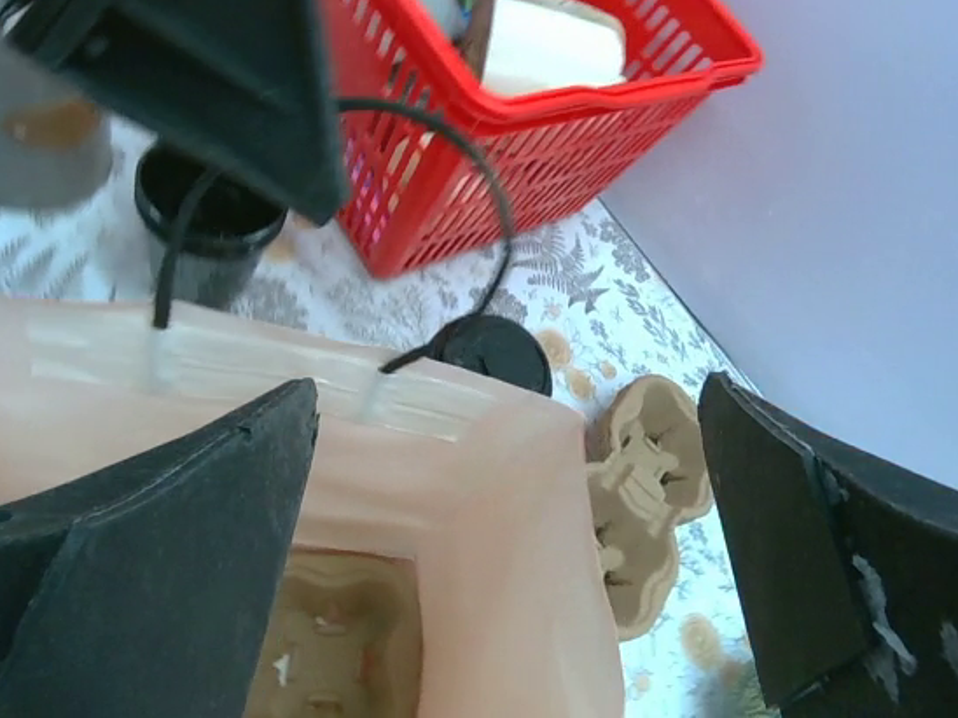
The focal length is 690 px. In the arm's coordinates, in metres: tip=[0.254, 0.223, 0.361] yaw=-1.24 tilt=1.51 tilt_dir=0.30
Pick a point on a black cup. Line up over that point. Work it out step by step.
Black cup: at (161, 172)
Going straight down, the gripper lands at: (268, 653)
Error right in the image ≈ -0.132 m
Error up in the image ≈ 0.245 m
Image right, in the arm's axes = (cos(yaw), sin(yaw)) = (cos(-1.24), sin(-1.24)) = (0.325, -0.946)
Image up, in the arm's axes = (-sin(yaw), cos(yaw)) = (0.946, 0.325)
Move = error right × image right + error up × image up = -0.132 × (0.325, -0.946) + 0.245 × (0.946, 0.325) = (0.189, 0.204) m
Target = tip + move = (0.254, 0.223) + (0.189, 0.204) = (0.443, 0.427) m
Length of the move = √(0.189² + 0.204²) = 0.278 m
Lined up before moving (within 0.02 m)? 0.278 ≥ 0.02, so no
